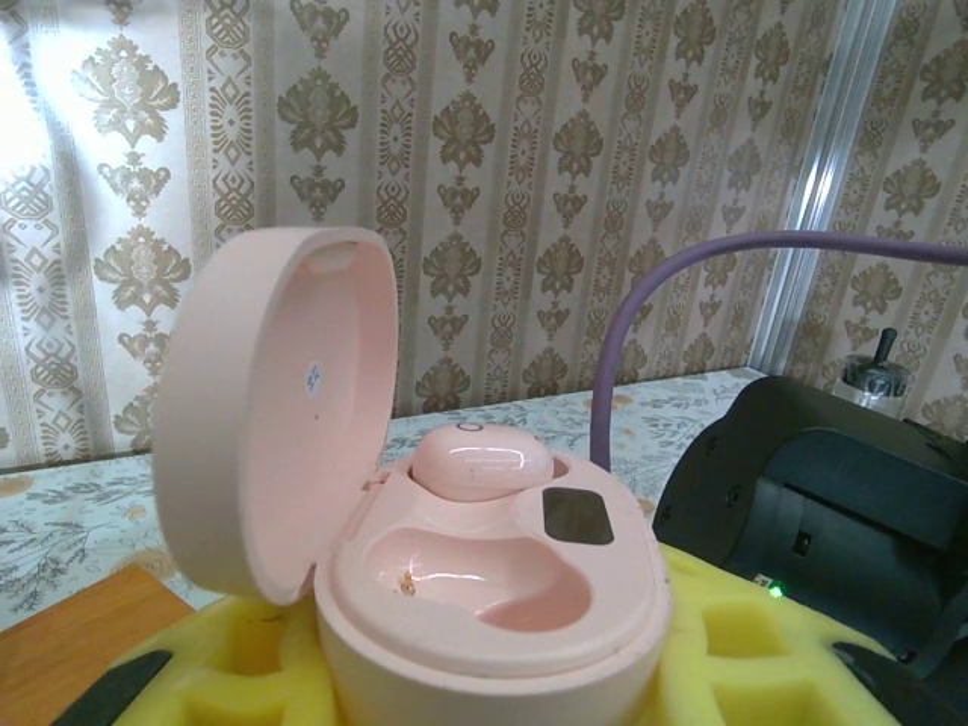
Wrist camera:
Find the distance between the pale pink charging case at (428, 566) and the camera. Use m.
0.069 m.
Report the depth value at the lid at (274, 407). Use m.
0.066 m.
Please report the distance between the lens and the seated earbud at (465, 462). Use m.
0.080 m.
